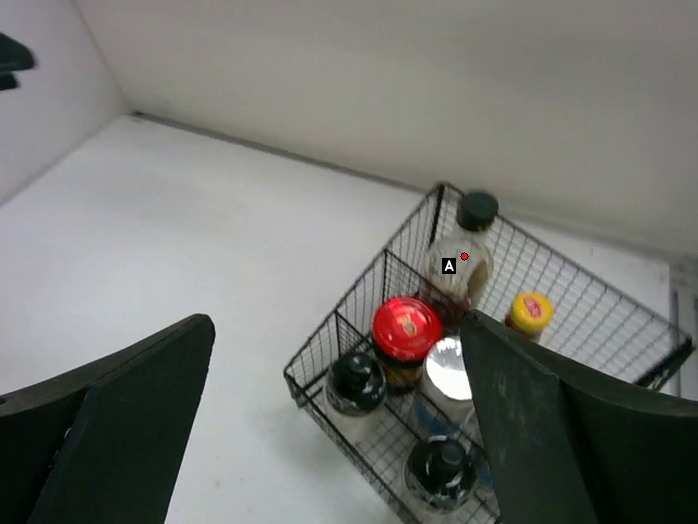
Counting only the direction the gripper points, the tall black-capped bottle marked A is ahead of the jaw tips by 6.9 inches.
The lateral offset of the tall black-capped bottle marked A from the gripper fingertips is 4.3 inches to the right.
